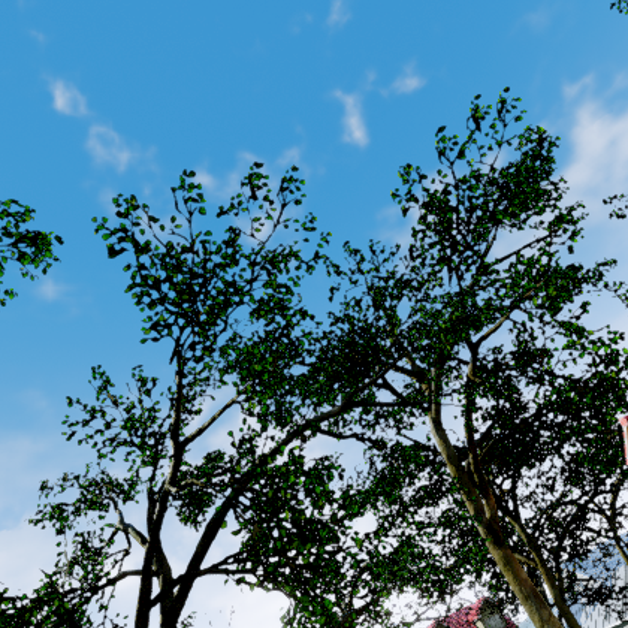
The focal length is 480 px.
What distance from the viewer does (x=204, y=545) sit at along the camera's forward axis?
32.1 ft

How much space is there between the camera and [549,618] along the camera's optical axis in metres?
20.4

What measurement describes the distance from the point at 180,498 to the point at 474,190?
14582mm

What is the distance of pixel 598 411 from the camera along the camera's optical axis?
22783 millimetres

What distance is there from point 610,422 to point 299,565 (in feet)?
67.8

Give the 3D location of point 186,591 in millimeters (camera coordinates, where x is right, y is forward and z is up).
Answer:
(-2268, 9634, -5066)

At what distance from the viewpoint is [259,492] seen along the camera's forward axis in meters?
7.22

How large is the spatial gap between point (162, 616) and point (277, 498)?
3588 mm

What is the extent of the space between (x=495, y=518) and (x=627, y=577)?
33545mm

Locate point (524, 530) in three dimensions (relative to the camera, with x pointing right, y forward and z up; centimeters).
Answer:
(1357, 3029, -1366)

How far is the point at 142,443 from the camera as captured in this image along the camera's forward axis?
9.42 meters

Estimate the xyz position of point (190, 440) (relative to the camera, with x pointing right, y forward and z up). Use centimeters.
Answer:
(-188, 804, -195)

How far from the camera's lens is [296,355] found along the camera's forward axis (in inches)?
272

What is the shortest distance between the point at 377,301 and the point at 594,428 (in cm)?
1284

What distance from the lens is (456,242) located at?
1866cm

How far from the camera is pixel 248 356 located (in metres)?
6.55

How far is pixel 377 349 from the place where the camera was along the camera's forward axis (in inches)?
1146

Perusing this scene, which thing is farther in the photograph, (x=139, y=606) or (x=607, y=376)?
(x=607, y=376)

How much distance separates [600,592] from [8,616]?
36.9 metres
